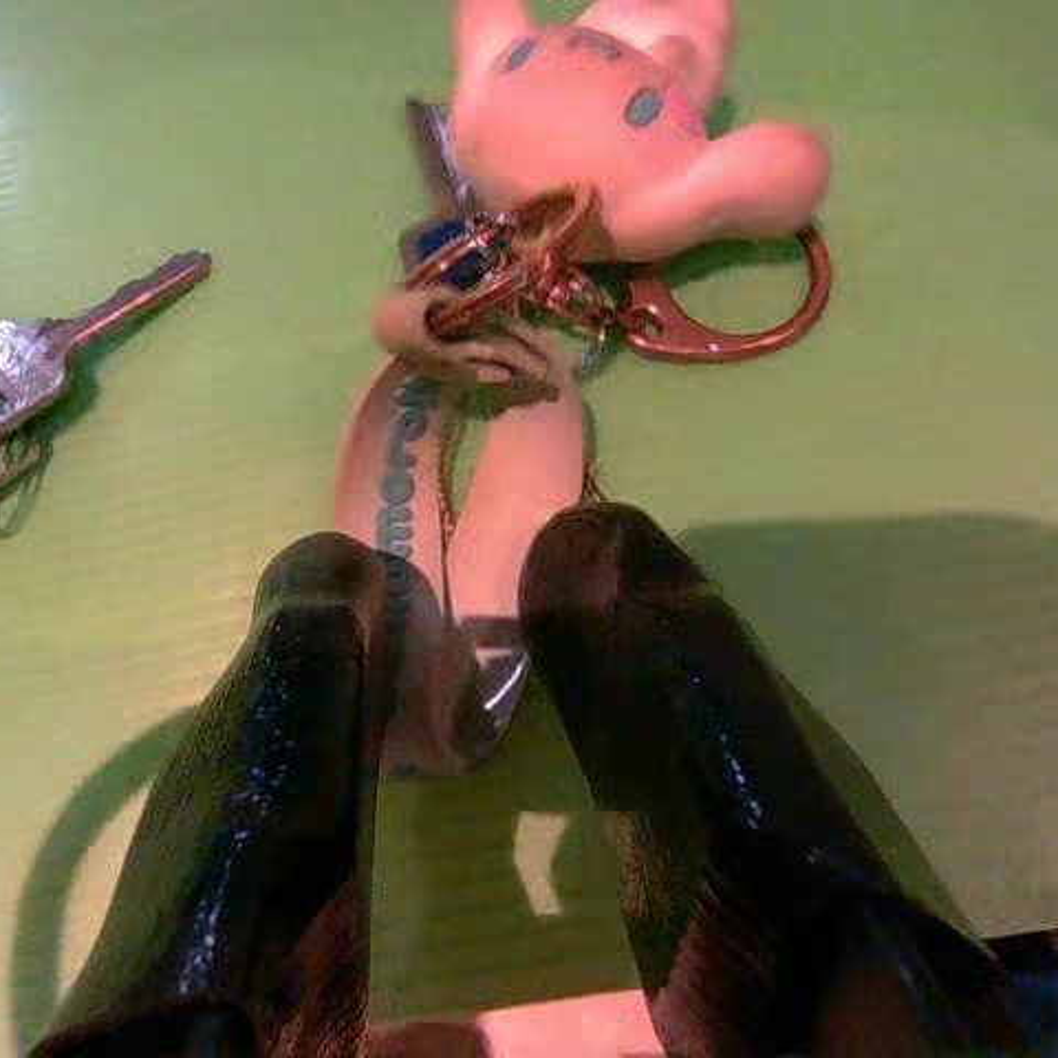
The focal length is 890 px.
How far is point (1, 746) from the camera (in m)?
0.119
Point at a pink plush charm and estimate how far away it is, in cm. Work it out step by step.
Position in the image: (598, 100)
Edges: (450, 131), (810, 131)
Span in the image = 810 - 450 = 360 px
True span ≈ 4.8 cm
Depth = focal length · true span / span in the image = 890 · 4.8 / 360 = 11.9 cm
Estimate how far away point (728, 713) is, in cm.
6.6
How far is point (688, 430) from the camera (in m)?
0.124
